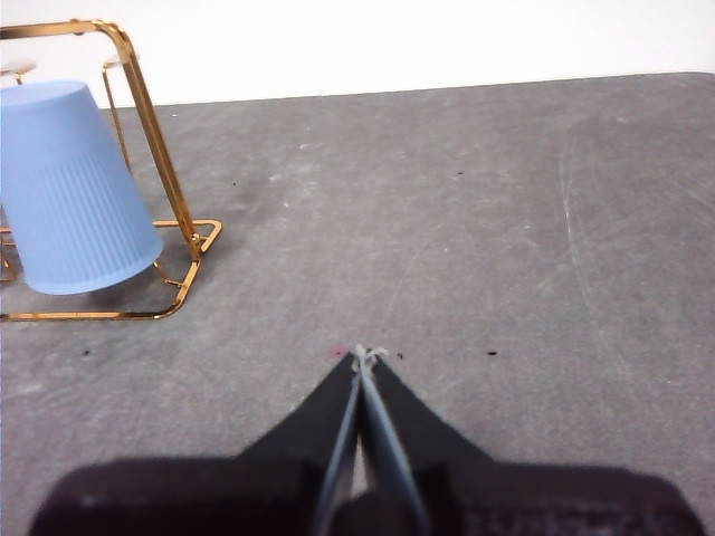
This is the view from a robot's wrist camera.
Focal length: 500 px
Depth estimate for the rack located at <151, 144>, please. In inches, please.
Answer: The camera is 13.0in from the rack located at <151, 144>.
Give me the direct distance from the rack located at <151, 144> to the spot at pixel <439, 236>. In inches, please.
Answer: 8.4in
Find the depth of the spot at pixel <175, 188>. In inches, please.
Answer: 14.0in from the camera.
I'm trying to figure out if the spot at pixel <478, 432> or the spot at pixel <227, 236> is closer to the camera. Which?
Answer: the spot at pixel <478, 432>
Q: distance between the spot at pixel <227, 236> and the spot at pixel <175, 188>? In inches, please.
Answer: It's about 2.8in.
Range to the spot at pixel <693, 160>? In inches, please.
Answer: Maybe 18.4in.
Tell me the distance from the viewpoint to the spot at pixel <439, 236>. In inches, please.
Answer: About 15.5in from the camera.
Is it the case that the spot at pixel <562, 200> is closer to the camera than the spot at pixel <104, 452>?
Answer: Nope.
